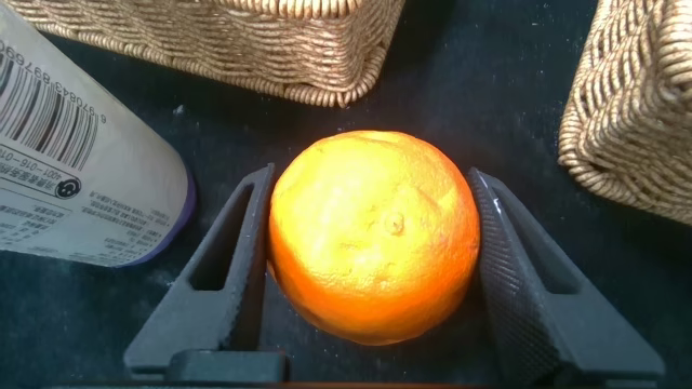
depth from camera for the orange at (375,228)

9.6 centimetres.

Tell me the width of the orange at (375,228) in the real world.

I'd put it at 6.3 centimetres.

